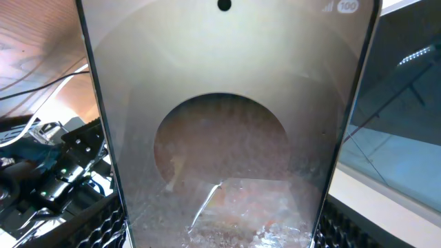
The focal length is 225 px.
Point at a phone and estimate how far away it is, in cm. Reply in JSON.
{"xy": [221, 103], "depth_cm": 7.3}
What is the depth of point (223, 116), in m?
0.074
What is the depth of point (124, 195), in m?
0.086
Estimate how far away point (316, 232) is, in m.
0.089
